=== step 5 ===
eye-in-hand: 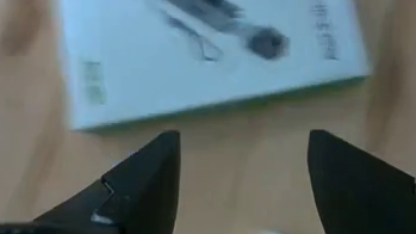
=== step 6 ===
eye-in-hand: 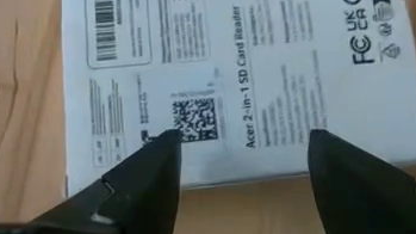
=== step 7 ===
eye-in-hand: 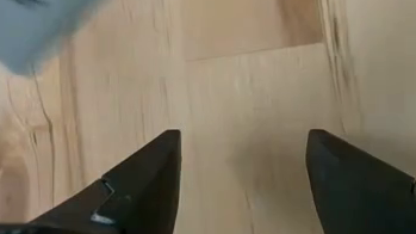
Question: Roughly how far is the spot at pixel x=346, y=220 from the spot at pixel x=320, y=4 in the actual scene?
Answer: 64 mm

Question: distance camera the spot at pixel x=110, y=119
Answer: 125 mm

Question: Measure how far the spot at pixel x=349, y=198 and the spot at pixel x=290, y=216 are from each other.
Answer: 35 mm

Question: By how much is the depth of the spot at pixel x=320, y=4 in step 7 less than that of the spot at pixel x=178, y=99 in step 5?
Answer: 35 mm

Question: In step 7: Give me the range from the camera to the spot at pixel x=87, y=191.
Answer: 72 mm

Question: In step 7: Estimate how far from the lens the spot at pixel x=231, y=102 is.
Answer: 117 mm

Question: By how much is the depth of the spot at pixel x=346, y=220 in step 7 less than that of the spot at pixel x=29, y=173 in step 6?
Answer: 52 mm

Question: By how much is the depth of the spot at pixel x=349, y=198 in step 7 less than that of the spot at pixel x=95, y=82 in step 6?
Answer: 41 mm

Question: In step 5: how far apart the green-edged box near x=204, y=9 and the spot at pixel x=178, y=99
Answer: 38 mm

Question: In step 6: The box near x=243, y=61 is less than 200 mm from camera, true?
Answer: yes

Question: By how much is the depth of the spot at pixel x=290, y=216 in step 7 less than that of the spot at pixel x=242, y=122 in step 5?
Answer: 48 mm

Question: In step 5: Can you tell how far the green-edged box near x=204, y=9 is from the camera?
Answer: 151 mm

